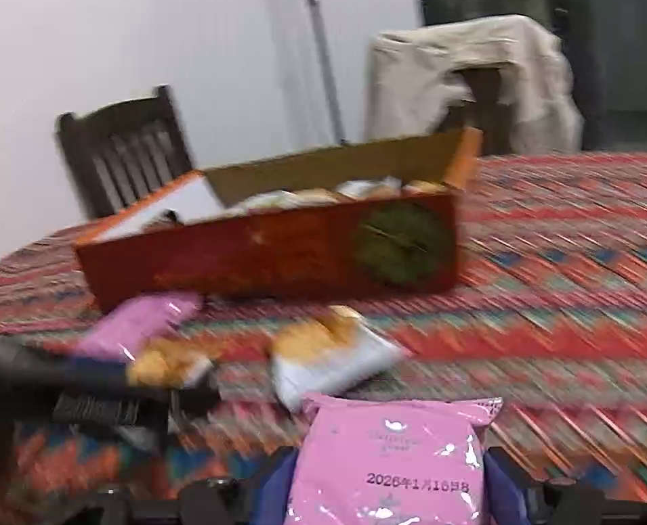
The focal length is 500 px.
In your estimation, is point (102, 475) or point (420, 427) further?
point (102, 475)

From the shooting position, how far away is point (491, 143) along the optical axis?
1.234m

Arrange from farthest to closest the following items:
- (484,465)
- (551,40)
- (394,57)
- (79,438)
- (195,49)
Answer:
(195,49) > (394,57) > (551,40) > (79,438) > (484,465)

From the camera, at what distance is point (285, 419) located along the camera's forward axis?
0.233 metres

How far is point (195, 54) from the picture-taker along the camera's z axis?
1459 millimetres

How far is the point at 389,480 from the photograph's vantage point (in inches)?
4.40

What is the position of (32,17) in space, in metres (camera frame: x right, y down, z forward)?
(-0.647, -0.555, 0.872)

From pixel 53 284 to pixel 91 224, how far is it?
0.322m

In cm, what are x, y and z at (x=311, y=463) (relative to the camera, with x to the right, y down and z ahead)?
(-0.4, 5.0, 11.9)

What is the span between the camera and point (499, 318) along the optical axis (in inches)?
10.65

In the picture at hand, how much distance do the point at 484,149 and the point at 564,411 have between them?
116.6cm

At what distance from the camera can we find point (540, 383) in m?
0.211

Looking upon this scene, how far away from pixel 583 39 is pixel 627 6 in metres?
0.394

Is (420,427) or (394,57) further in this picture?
(394,57)

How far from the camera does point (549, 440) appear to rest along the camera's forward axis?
0.178 meters

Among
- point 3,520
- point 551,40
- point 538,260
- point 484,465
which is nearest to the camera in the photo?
point 484,465

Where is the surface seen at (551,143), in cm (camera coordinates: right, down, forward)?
(55.3, -31.5, 114.0)

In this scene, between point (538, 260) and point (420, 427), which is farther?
point (538, 260)

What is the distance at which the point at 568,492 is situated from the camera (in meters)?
0.080

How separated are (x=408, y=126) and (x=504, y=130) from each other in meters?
0.247

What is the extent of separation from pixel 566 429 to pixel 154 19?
1459 millimetres

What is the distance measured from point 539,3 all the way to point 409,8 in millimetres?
541

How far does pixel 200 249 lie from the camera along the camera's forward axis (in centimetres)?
35.8
